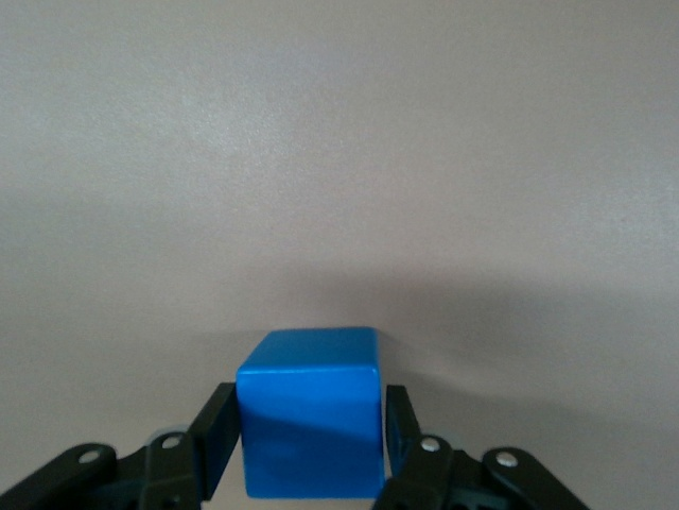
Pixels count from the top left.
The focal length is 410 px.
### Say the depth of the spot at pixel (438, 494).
around 87 mm

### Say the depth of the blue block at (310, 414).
around 139 mm

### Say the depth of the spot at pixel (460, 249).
around 181 mm

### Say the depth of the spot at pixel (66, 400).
around 199 mm

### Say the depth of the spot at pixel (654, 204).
around 174 mm

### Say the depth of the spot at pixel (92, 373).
around 197 mm

